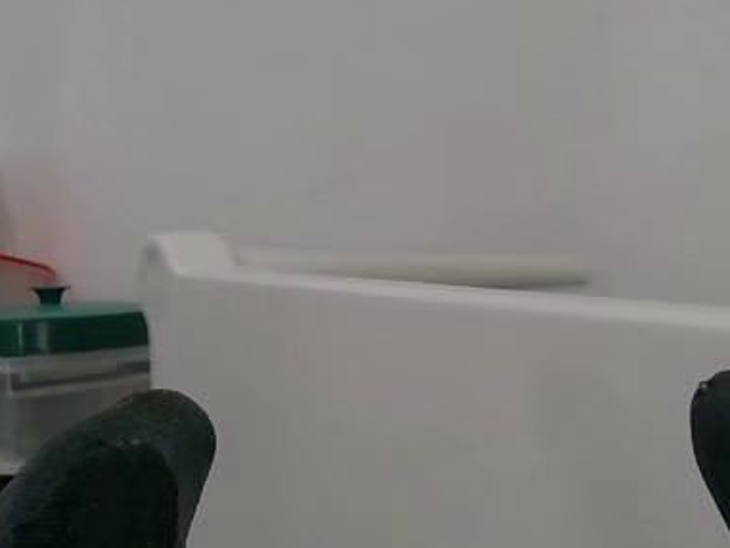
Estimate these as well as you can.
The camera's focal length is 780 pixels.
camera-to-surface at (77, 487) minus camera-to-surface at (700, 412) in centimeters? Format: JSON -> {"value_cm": -2.8}
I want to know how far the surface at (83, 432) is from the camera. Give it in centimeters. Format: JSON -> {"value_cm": 8.3}
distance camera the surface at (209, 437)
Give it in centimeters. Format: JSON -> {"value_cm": 10.2}
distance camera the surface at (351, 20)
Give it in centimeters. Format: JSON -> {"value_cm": 86.0}
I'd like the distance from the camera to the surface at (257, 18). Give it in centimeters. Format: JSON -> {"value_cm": 90.5}
